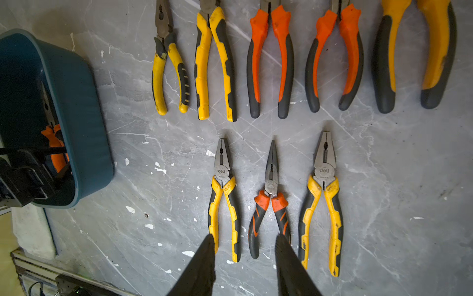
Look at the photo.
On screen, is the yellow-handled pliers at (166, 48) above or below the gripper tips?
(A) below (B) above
B

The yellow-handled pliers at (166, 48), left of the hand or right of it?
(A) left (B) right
A

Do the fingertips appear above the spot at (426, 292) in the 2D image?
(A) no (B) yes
B

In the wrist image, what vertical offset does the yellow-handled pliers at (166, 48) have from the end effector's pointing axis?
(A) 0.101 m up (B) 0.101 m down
A

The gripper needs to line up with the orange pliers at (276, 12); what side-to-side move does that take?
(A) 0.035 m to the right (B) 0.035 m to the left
A

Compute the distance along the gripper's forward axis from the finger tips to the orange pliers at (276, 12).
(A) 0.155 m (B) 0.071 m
A

